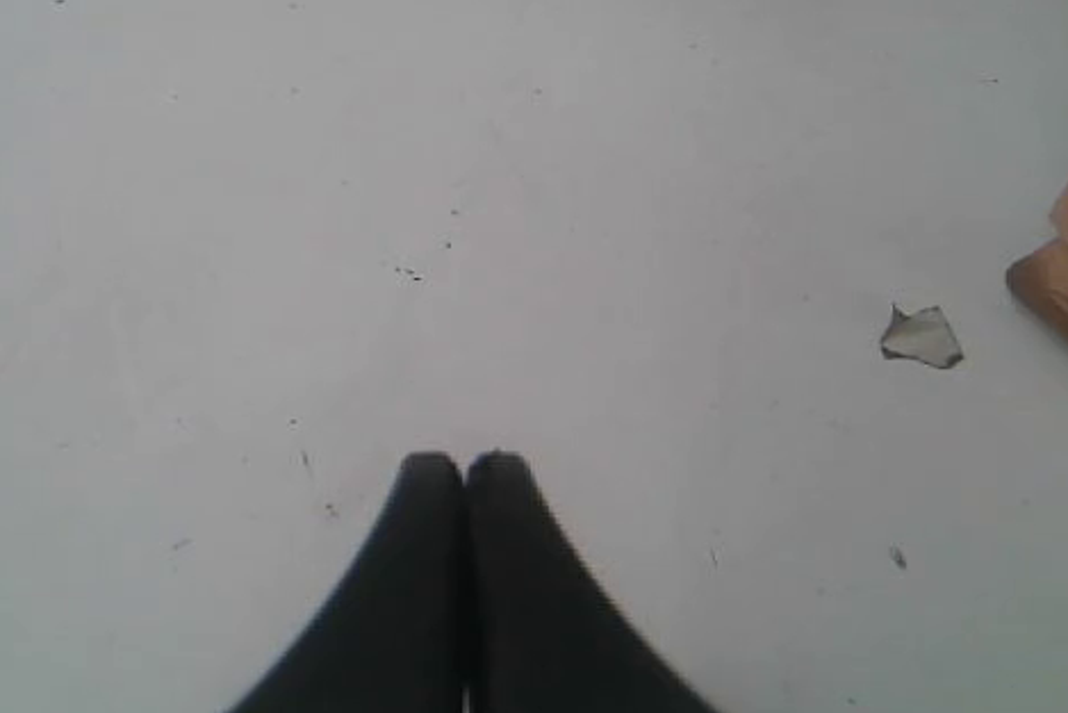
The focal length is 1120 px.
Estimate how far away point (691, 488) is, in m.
0.277
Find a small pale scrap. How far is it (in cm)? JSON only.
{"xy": [923, 338], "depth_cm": 31.0}
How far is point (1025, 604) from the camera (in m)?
0.254
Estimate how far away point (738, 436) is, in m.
0.288
